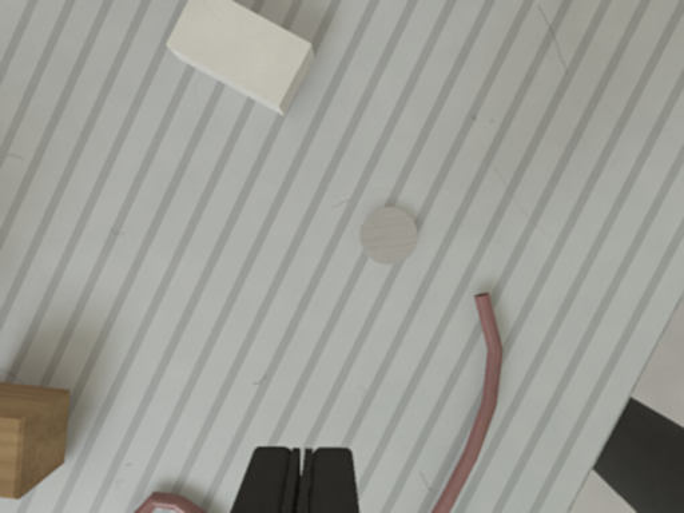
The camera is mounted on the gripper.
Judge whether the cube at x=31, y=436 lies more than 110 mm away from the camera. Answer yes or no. Yes.
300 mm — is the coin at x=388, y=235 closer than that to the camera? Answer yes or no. Yes.
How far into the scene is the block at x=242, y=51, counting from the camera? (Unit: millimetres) 176
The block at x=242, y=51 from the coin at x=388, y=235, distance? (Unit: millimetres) 85
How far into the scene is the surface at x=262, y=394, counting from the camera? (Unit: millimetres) 197
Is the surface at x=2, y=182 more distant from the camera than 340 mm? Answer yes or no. No.
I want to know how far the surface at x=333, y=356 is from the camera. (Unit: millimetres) 196
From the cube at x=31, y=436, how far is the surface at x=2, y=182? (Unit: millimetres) 97
